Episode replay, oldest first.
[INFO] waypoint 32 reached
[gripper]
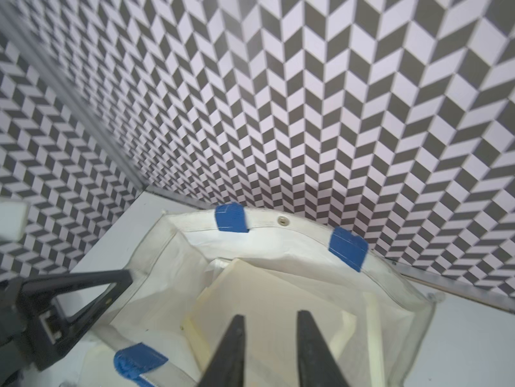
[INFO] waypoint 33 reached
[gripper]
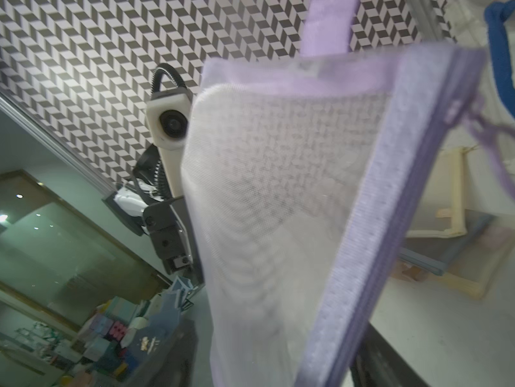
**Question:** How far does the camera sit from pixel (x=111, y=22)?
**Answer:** about 54.7 centimetres

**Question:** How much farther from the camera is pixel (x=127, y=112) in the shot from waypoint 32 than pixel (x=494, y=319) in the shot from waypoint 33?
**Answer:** 24.9 centimetres

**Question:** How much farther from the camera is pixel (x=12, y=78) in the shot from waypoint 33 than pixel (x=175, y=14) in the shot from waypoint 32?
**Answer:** 31.2 centimetres

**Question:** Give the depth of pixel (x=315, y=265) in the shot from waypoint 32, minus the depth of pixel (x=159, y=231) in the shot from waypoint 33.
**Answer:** 6.5 centimetres

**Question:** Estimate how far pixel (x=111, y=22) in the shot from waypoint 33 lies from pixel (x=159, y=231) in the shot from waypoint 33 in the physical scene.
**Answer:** about 61.1 centimetres

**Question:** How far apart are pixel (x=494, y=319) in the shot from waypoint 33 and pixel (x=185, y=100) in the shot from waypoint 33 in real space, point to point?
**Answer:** about 35.8 centimetres

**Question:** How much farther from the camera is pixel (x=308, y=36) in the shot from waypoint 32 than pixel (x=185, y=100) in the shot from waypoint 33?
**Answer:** 6.2 centimetres

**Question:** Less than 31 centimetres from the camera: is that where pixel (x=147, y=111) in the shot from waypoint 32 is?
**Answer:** no

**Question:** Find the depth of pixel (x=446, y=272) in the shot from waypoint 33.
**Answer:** about 27.5 centimetres

